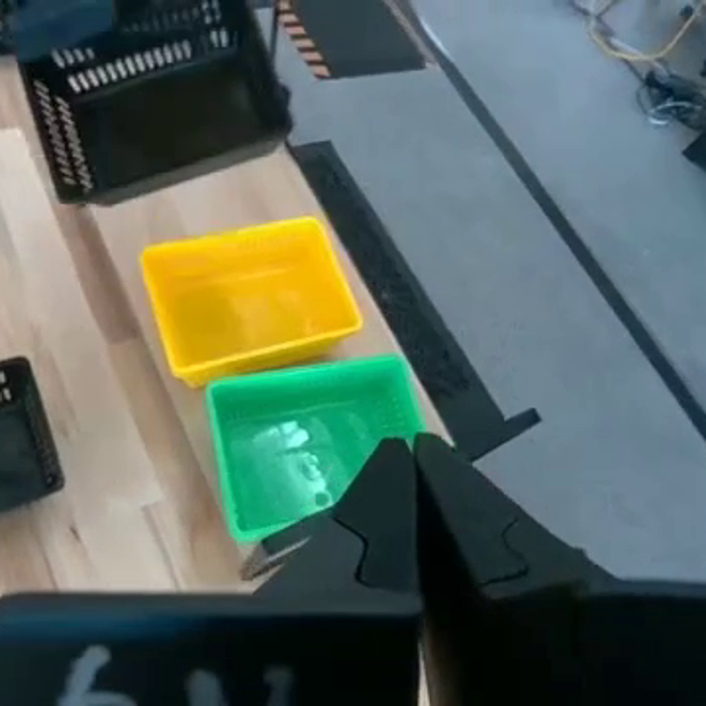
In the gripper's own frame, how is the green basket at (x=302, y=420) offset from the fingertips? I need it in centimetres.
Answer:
4.2 left, 17.7 down and 37.7 forward
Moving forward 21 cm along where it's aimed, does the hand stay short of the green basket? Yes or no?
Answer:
yes
